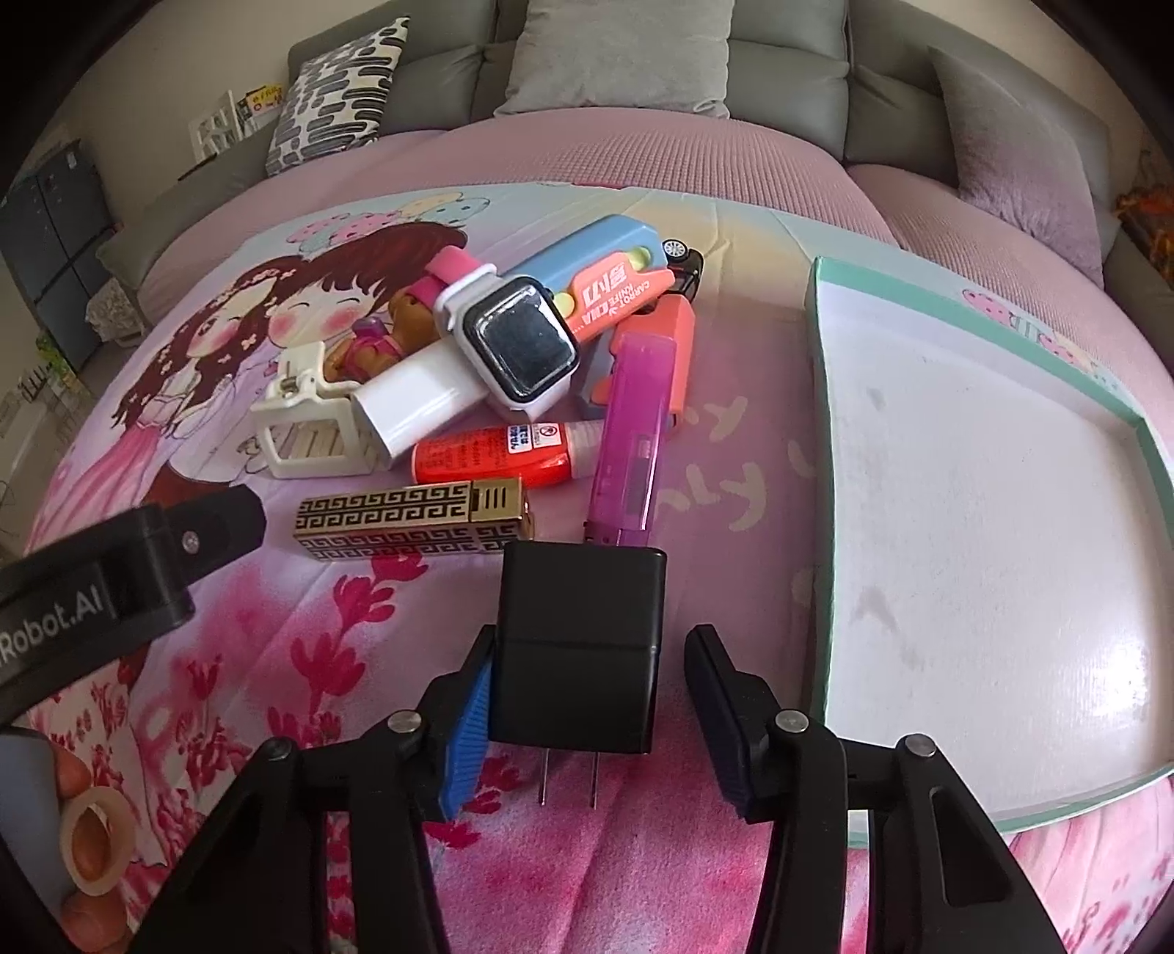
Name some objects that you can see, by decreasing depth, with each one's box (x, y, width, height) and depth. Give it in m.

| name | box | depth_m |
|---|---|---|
| red glue bottle | [411, 420, 193, 69] | 0.145 |
| purple plastic case | [585, 333, 91, 214] | 0.135 |
| smartwatch | [409, 246, 170, 174] | 0.131 |
| black power adapter | [489, 542, 178, 212] | 0.103 |

